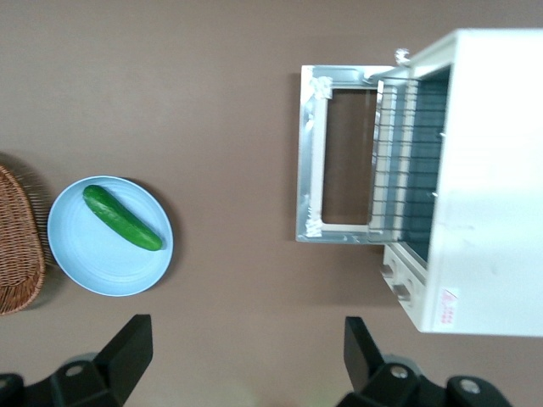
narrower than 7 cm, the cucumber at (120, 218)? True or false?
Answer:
True.
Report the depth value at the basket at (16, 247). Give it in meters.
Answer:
0.592 m.
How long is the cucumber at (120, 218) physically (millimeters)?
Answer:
157 mm.
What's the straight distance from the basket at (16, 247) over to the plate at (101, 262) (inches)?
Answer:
6.0 in.
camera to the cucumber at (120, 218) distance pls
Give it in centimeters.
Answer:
55.5 cm.
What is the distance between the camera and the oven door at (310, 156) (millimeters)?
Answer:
537 mm.
